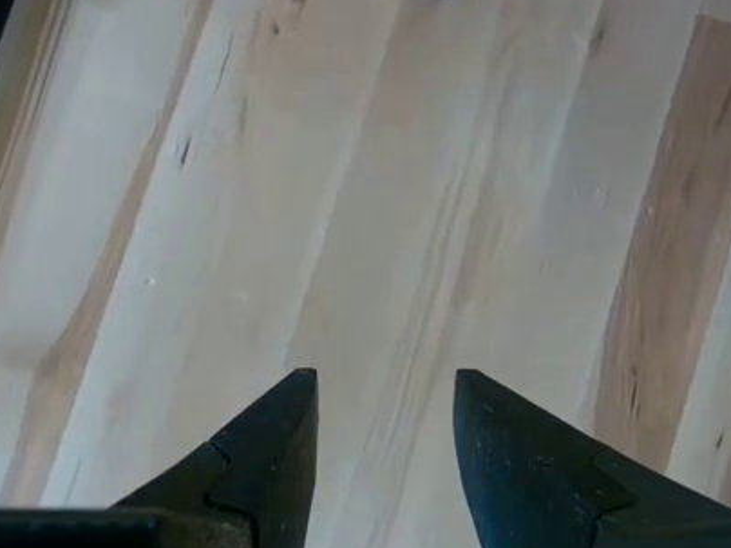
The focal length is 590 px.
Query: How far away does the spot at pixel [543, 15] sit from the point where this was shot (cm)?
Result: about 28.6 cm
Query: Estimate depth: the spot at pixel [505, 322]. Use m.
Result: about 0.271 m
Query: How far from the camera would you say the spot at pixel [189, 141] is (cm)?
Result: about 28.0 cm
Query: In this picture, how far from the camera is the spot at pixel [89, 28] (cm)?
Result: about 28.6 cm
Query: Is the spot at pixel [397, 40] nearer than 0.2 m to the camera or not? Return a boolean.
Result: false
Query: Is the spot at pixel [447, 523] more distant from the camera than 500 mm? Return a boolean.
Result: false
